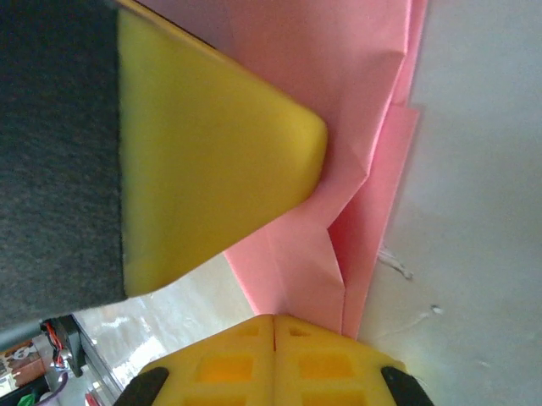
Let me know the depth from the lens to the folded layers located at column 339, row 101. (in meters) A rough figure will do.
0.06 m
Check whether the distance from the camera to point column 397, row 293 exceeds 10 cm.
no
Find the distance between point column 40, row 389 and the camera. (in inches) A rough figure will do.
25 in
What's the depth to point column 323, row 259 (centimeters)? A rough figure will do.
7 cm
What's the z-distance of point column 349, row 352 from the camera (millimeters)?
70 mm
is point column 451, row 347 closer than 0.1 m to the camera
yes
